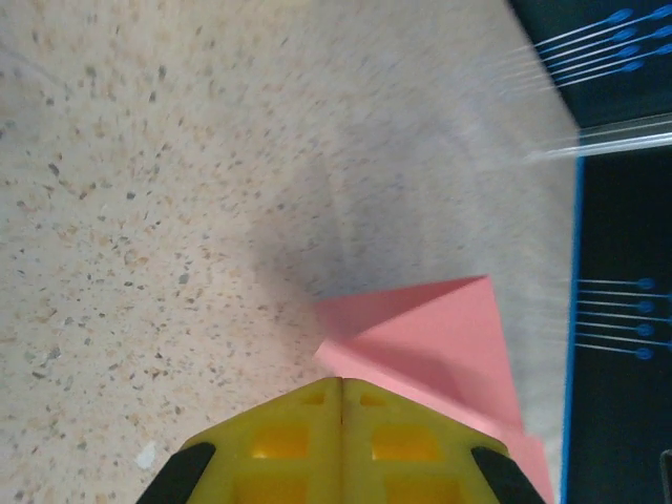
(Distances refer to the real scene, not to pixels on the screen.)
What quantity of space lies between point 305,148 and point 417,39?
15.5cm

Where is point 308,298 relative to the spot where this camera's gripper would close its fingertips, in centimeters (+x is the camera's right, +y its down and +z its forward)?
(-1.6, -0.8, 13.1)

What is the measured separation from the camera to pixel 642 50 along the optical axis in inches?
20.71

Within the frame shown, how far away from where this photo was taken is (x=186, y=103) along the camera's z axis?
0.171 meters

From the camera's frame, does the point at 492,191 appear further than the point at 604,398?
No

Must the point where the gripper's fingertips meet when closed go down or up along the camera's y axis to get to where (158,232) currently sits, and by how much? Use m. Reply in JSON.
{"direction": "up", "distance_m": 0.042}

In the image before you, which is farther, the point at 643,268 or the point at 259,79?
the point at 643,268

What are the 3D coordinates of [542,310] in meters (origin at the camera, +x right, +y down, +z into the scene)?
(0.273, 0.078, 0.537)

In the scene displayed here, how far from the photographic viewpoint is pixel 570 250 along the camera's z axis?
0.649m

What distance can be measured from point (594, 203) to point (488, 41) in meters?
0.433

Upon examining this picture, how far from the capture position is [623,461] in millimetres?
618

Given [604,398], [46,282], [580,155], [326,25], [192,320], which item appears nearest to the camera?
[46,282]

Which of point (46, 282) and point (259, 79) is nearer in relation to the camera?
point (46, 282)

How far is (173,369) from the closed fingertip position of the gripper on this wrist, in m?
0.102

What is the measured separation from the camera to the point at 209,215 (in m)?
0.180

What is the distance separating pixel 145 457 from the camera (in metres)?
0.159

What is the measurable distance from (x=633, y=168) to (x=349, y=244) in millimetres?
667

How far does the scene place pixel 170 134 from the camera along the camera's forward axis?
16.6 cm

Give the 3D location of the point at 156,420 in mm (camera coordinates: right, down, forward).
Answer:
(-72, 68, 162)

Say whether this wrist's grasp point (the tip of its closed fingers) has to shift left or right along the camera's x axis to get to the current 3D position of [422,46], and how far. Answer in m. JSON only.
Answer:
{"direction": "right", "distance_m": 0.065}

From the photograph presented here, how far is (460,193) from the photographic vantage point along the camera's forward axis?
1.178 ft

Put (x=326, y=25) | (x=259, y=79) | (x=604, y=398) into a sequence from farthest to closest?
(x=604, y=398)
(x=326, y=25)
(x=259, y=79)

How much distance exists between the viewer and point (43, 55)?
0.134 meters

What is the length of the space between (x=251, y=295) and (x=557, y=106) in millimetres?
592

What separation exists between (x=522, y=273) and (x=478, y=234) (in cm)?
13.2

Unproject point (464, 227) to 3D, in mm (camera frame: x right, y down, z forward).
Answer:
(115, -22, 366)

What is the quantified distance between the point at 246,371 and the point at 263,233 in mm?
66
